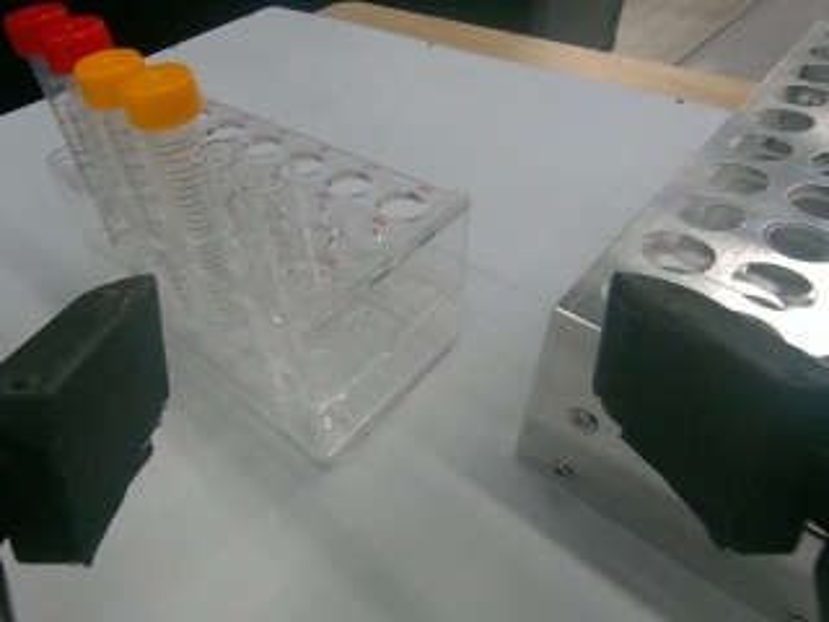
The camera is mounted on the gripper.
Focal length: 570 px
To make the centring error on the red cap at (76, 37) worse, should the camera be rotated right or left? Right.
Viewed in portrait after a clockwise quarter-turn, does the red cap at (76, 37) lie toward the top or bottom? Top.
